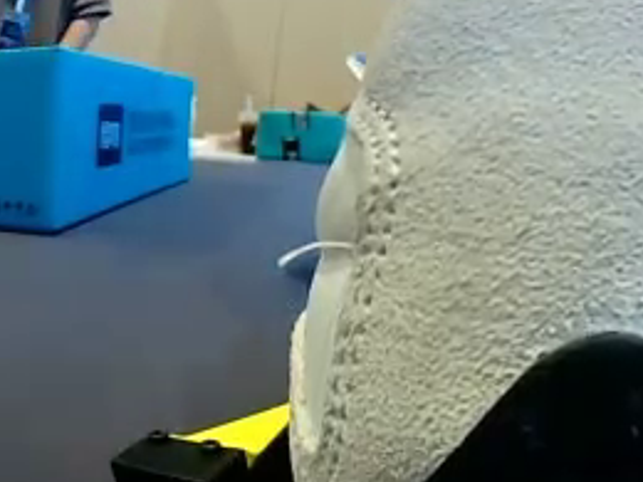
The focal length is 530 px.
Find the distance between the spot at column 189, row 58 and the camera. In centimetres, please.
Roughly 258.3 cm.

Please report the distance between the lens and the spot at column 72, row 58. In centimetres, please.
Roughly 37.3 cm.

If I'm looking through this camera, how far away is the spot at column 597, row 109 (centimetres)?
Roughly 6.3 cm.

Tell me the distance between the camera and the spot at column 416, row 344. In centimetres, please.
Roughly 6.7 cm.

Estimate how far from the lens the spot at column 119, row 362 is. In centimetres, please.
Roughly 19.9 cm.

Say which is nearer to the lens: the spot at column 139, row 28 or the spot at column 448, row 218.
The spot at column 448, row 218.

